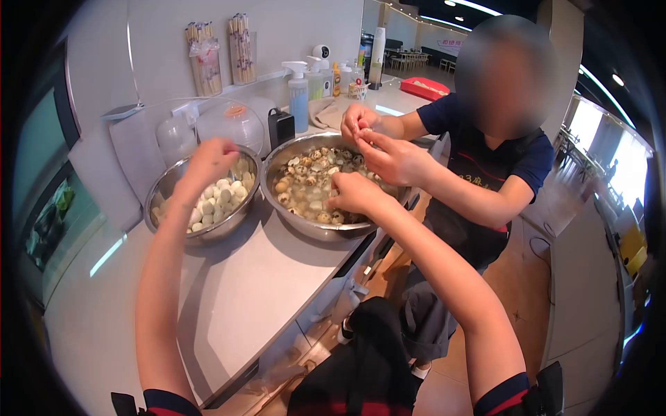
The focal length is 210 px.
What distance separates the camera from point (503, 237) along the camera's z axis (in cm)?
58.8

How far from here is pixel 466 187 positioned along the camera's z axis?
0.346m

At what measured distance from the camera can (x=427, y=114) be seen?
592 mm

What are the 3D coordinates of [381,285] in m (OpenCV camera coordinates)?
(0.253, 0.457, 1.164)

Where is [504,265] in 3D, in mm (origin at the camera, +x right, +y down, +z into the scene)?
(1274, 450, 1204)

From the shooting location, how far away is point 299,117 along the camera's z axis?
626mm

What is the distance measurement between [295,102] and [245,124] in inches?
6.62

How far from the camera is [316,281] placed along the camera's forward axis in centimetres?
33.9

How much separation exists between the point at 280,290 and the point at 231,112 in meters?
0.507

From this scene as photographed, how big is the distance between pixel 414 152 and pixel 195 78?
0.608 meters

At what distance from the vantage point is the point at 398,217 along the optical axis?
0.888 feet

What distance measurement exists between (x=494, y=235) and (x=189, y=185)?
82.6cm

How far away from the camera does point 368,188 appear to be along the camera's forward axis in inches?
12.22

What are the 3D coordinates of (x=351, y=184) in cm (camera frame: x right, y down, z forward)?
(2.1, -3.4, 32.4)

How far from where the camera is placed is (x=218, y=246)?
365 mm

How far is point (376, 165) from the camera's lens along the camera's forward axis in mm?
336
